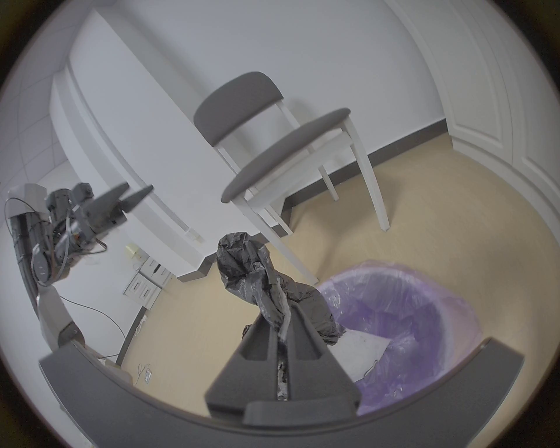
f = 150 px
lens-to-point (410, 176) distance - 566 mm
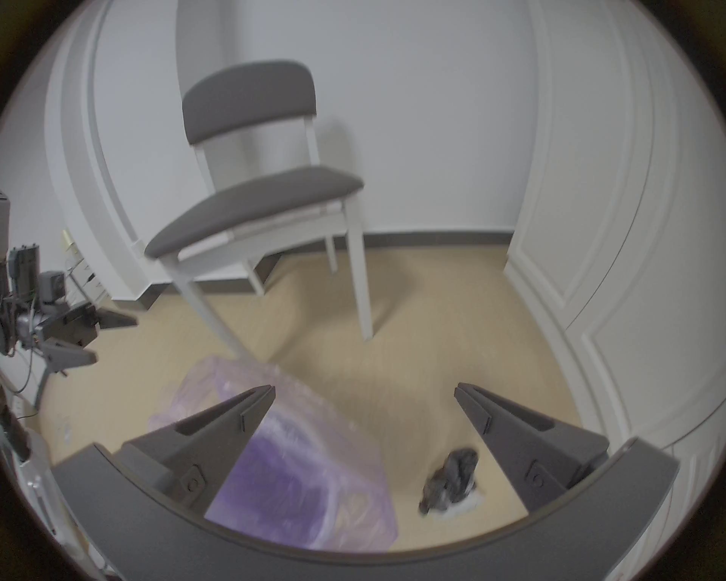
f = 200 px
lens-to-point (479, 278) distance - 719 mm
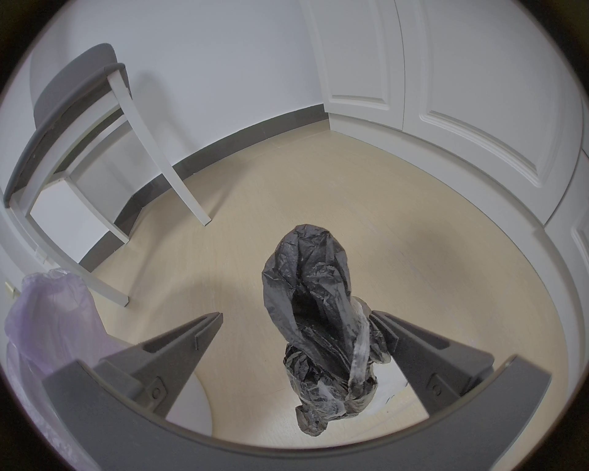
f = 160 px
lens-to-point (306, 194) distance - 373 mm
